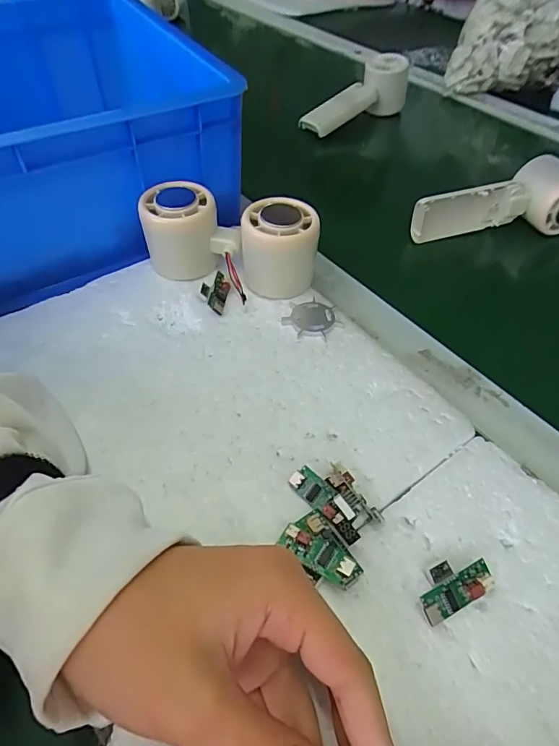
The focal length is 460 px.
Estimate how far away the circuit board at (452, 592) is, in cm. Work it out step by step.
Opposite edges: (424, 612), (489, 570)
Real span ≈ 3.7 cm
Span in the image = sqrt((489 - 424)^2 + (612 - 570)^2) = 77 px
Distance from the camera = focal length * real span / span in the image = 460 * 3.7 / 77 = 22.1 cm
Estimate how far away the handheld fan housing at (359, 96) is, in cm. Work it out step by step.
Opposite edges: (319, 137), (408, 60)
Real span ≈ 15.1 cm
Span in the image = sqrt((408 - 319)^2 + (137 - 60)^2) = 118 px
Distance from the camera = focal length * real span / span in the image = 460 * 15.1 / 118 = 58.9 cm
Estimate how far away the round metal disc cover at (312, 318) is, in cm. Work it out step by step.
Opposite edges: (281, 318), (335, 318)
Real span ≈ 4.0 cm
Span in the image = 335 - 281 = 54 px
Distance from the camera = focal length * real span / span in the image = 460 * 4.0 / 54 = 34.1 cm
